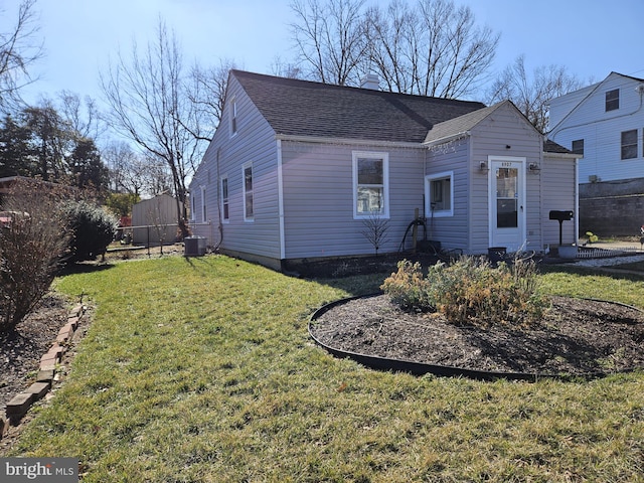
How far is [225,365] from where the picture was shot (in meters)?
3.35

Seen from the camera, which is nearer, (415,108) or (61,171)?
(415,108)

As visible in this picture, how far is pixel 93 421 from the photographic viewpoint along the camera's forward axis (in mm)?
2525

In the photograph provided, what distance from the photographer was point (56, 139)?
1112 inches

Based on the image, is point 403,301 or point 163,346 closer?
point 163,346

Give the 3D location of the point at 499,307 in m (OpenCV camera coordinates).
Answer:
(1.86, 0.69, 4.02)

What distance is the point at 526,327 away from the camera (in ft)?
12.3

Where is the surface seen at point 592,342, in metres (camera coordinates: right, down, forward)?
(2.37, 0.89, 3.36)

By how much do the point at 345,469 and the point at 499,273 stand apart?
10.5 feet

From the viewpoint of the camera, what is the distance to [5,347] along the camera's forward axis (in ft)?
12.6

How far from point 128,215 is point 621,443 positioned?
30814 millimetres

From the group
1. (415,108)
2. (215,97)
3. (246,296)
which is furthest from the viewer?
(215,97)

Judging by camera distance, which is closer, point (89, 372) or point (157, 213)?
point (89, 372)

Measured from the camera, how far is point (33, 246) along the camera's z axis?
4375mm

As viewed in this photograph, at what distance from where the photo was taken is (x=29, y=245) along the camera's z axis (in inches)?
170

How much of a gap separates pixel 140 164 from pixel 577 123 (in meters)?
32.3

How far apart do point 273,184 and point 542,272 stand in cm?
596

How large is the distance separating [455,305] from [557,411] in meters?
1.69

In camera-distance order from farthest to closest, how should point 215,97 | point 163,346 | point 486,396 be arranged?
point 215,97, point 163,346, point 486,396

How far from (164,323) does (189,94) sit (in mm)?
21297

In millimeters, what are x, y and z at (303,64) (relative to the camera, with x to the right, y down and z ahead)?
(-1234, -11705, 25375)

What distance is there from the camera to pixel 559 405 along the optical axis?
241 centimetres

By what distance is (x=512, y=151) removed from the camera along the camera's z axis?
9.13 metres
